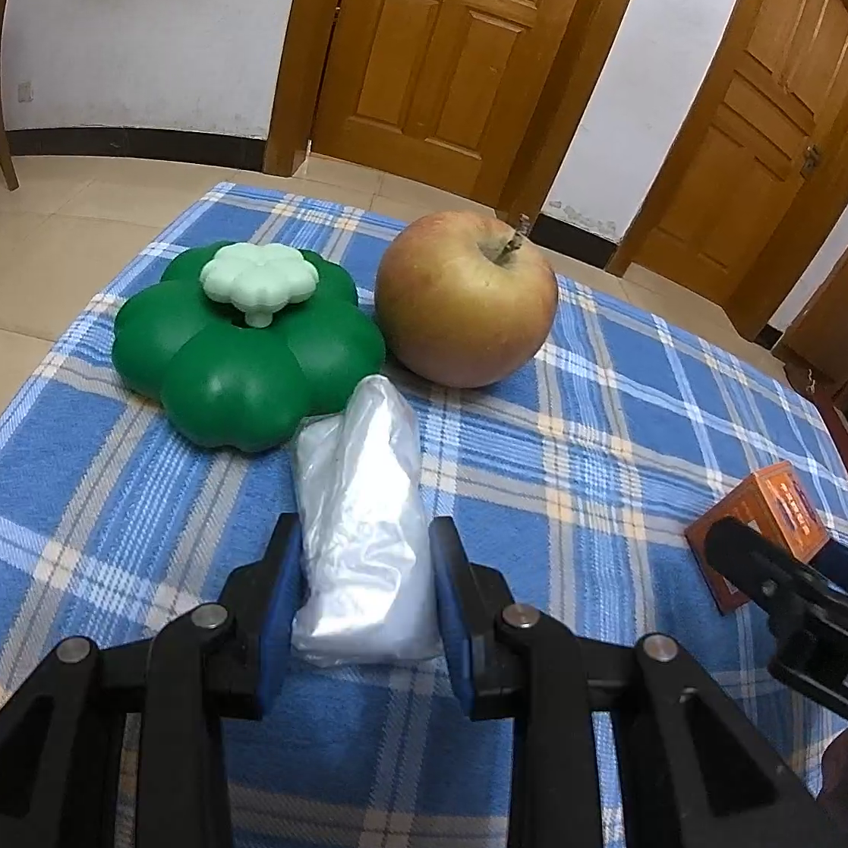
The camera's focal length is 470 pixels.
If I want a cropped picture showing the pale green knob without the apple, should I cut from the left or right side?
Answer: right
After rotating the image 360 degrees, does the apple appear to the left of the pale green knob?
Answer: no
